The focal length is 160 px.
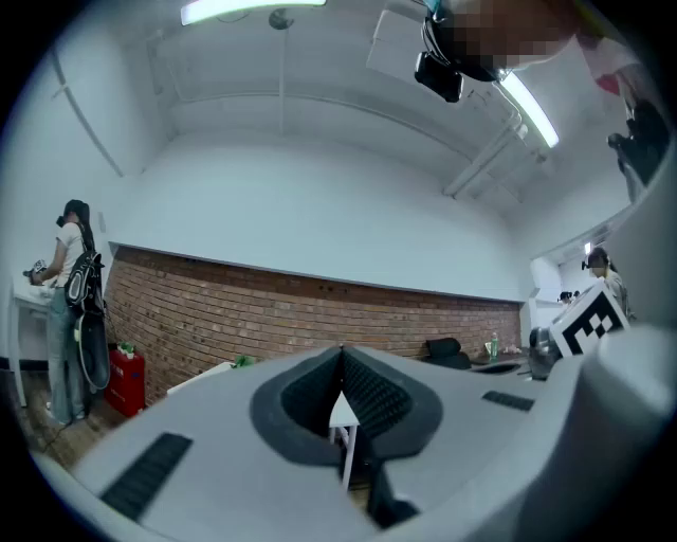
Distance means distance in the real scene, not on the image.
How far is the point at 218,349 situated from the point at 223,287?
1.461ft

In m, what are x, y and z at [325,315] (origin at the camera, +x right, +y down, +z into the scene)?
(-0.102, 0.327, 1.118)

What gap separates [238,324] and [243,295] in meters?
0.204

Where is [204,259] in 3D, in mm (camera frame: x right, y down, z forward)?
(-963, -76, 944)

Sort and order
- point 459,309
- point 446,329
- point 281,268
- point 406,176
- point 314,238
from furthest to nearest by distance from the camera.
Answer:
point 406,176
point 459,309
point 446,329
point 314,238
point 281,268

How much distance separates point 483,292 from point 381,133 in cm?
209.3

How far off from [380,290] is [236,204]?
1.346 metres

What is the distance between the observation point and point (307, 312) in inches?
43.21

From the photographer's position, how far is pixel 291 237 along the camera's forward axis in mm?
1100

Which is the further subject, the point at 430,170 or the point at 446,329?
the point at 430,170

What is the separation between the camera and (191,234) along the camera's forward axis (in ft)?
3.072

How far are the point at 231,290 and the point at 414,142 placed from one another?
2355 mm

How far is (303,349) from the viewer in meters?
1.012

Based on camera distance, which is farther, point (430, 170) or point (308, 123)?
point (430, 170)

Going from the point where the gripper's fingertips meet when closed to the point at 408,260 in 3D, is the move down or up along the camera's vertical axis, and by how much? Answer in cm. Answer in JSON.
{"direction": "up", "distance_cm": 13.3}

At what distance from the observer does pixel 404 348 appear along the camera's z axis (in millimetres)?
1160

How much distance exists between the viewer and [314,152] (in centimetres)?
143.5

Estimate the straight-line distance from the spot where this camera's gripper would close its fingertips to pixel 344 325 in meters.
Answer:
1.073

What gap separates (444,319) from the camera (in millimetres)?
1328

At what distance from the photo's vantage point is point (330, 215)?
1.229 metres

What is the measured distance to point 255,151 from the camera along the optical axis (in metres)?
1.295

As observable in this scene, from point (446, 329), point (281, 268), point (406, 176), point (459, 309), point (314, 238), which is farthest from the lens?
point (406, 176)

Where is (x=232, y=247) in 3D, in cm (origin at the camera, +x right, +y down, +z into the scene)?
(-74.4, -16.2, 98.3)

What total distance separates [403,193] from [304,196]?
1026 mm

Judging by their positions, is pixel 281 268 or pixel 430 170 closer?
pixel 281 268

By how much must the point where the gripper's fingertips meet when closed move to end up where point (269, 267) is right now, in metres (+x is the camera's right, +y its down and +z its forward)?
(-0.470, -0.075, 0.891)

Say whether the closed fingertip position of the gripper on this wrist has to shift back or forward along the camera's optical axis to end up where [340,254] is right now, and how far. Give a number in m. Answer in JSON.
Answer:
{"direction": "forward", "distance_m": 1.030}
